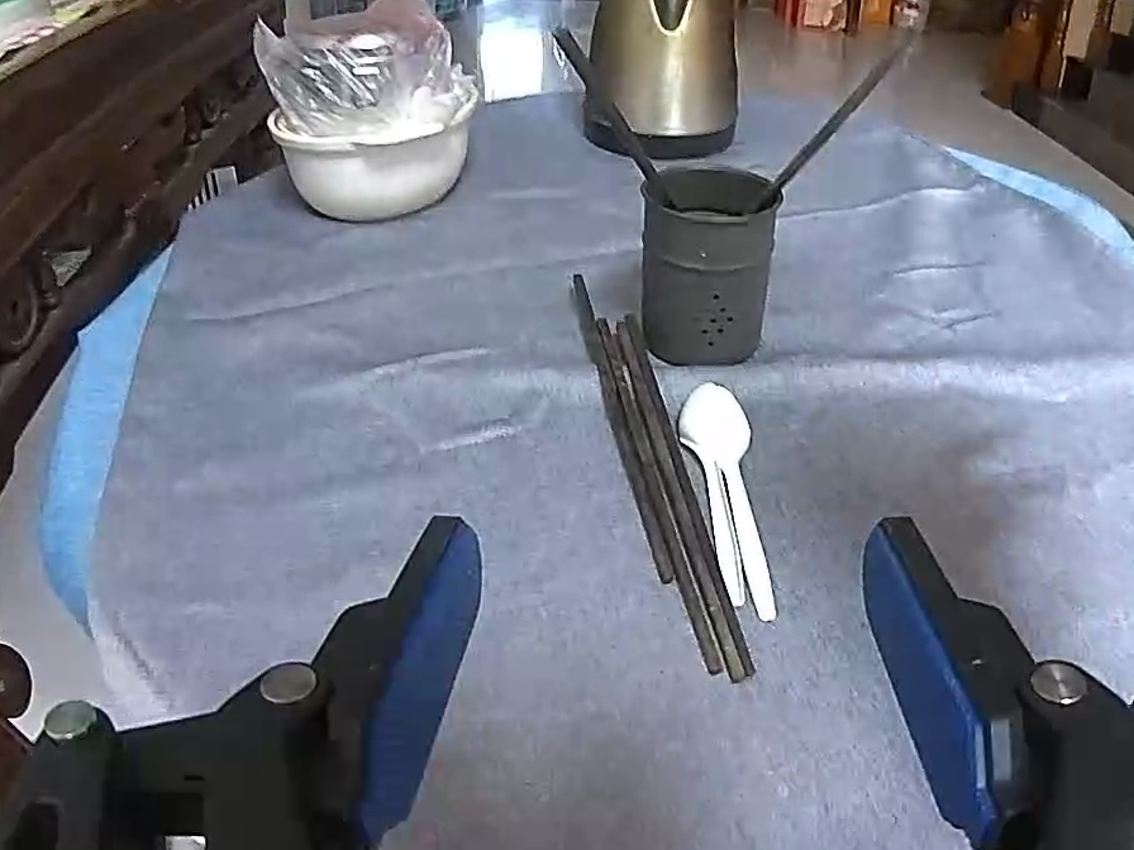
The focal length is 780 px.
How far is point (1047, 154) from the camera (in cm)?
270.0
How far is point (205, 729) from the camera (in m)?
0.07
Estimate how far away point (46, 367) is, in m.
0.41
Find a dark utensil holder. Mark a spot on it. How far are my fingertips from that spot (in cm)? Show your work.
Where the fingertips would meet: at (662, 535), depth: about 13.1 cm
Dark utensil holder: at (705, 261), depth: about 42.7 cm
Forward = object depth - fingertip depth = 42.7 - 13.1 = 29.6 cm
Right of the fingertips: about 2.3 cm
Down from the fingertips: about -7.4 cm
Total distance = sqrt(forward^2 + right^2 + down^2) = sqrt(29.6^2 + 2.3^2 + (-7.4)^2) = 30.6 cm
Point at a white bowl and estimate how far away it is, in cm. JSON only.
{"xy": [347, 181], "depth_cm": 57.4}
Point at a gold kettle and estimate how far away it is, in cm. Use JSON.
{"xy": [663, 44], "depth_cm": 68.5}
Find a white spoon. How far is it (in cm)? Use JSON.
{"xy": [713, 421], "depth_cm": 41.3}
